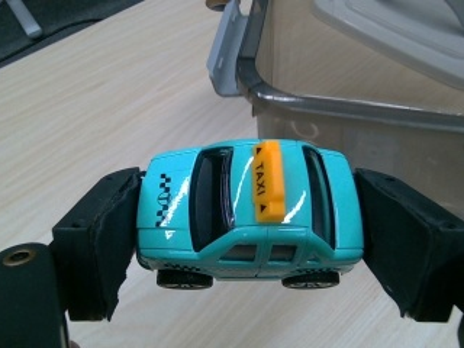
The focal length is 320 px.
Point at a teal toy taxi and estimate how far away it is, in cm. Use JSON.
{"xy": [248, 215], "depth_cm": 6.7}
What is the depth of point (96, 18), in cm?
155.6
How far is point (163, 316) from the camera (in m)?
0.226
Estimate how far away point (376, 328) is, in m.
0.216
